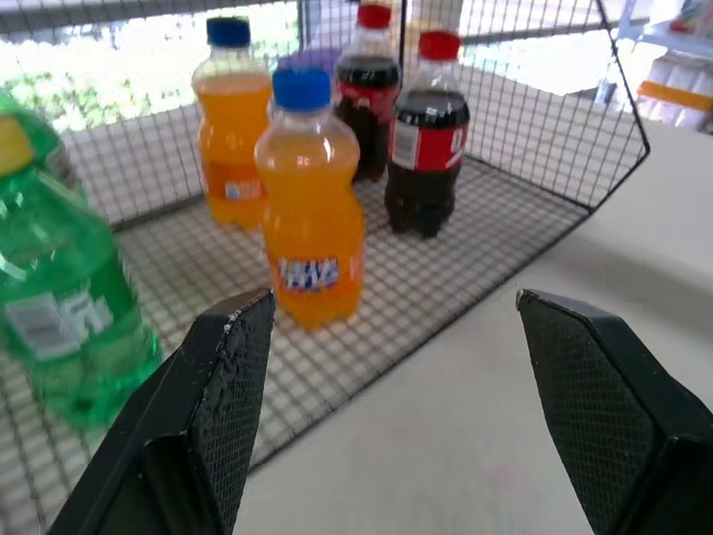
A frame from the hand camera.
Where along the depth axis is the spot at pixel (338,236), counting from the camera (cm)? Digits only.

24.7

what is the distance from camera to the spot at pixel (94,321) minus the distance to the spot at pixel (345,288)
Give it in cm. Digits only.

-7.7

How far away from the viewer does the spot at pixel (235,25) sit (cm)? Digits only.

28.7

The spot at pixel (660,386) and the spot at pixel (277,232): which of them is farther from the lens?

spot at pixel (277,232)

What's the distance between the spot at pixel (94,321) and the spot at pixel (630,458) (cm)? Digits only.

20.3

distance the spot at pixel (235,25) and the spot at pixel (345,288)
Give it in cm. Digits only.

18.9

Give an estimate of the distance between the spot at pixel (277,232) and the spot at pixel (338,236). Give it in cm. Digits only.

3.4

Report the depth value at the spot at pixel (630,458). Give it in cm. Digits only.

6.3

